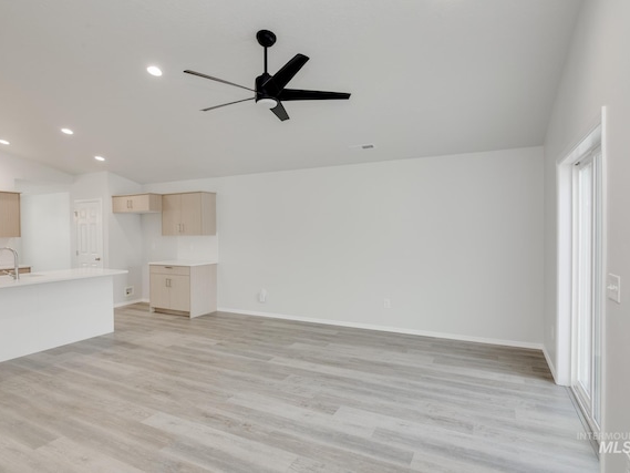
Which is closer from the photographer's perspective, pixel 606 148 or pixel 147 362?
pixel 606 148

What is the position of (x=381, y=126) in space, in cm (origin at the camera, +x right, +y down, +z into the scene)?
(77, -128, 411)

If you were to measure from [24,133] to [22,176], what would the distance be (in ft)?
4.94

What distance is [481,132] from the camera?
13.3 feet

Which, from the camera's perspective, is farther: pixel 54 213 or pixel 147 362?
pixel 54 213

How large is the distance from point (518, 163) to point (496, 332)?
2123mm

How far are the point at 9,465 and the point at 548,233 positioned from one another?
4984 mm

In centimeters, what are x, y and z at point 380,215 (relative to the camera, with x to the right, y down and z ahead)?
(94, -30, 510)

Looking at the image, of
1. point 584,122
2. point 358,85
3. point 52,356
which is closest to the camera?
point 584,122

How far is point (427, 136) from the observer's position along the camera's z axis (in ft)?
14.0

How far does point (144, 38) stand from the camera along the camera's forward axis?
9.70ft

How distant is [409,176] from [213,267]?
12.2ft

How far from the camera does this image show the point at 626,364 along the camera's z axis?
167 cm

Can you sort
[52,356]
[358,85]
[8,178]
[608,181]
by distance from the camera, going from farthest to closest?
[8,178]
[52,356]
[358,85]
[608,181]

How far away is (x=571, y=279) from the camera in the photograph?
10.7 feet

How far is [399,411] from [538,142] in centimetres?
345

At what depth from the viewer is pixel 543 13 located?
2476mm

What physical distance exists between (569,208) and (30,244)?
10.2 meters

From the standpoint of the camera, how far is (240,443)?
93.5 inches

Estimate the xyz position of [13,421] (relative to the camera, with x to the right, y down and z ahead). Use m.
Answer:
(-2.30, 1.41, 2.61)

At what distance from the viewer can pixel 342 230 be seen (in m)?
5.35

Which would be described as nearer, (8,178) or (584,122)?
(584,122)

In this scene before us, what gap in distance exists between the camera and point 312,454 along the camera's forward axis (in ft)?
7.43
